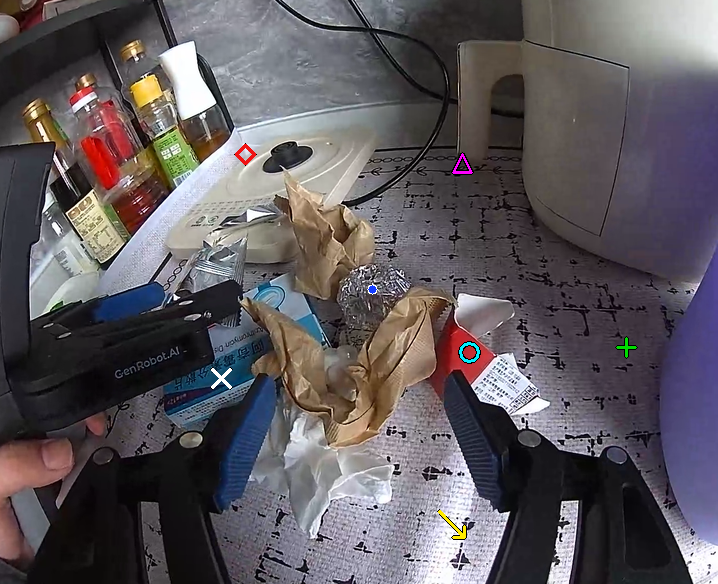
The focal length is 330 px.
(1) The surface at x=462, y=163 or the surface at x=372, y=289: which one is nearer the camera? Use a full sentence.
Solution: Depth-wise, of the surface at x=462, y=163 and the surface at x=372, y=289, the nearer is the surface at x=372, y=289.
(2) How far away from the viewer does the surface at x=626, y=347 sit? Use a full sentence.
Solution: Along the camera's viewing axis, the surface at x=626, y=347 is 0.140 m out.
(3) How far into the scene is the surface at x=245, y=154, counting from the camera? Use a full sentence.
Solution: In camera coordinates, the surface at x=245, y=154 has a depth of 0.418 m.
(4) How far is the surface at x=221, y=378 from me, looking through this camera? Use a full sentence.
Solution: From the viewpoint of this photo, the surface at x=221, y=378 is 0.160 m away.
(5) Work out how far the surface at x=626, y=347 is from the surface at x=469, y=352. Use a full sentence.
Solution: The real-world distance between the surface at x=626, y=347 and the surface at x=469, y=352 is approximately 0.111 m.
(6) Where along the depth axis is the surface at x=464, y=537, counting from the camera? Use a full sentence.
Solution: By my estimate, the surface at x=464, y=537 is 0.105 m from the camera.
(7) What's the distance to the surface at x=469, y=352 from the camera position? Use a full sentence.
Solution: The image puts the surface at x=469, y=352 at a depth of 0.129 m.
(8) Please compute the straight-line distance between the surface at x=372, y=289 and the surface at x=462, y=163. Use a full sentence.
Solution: Taking depth into account, the surface at x=372, y=289 and the surface at x=462, y=163 are 0.219 m apart.
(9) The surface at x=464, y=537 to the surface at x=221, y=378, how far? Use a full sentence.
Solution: The actual distance between the surface at x=464, y=537 and the surface at x=221, y=378 is close to 0.144 m.
